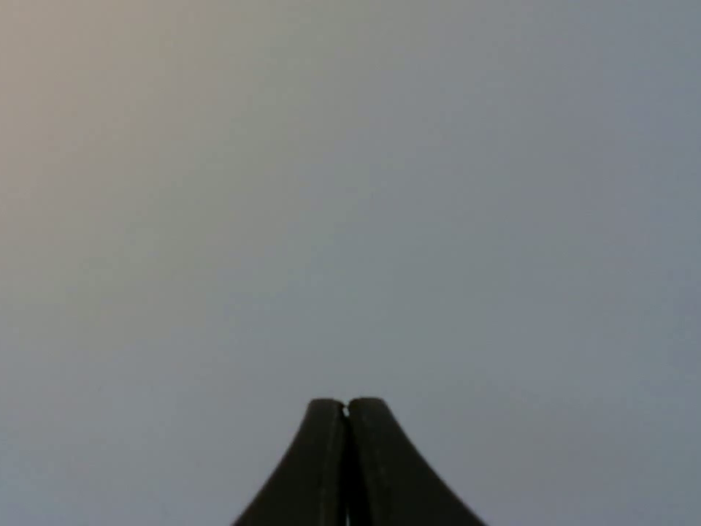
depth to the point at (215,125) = 18.5in
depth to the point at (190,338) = 21.2in
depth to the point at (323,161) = 18.1in
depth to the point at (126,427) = 23.5in
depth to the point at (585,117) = 16.3in
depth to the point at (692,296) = 17.1in
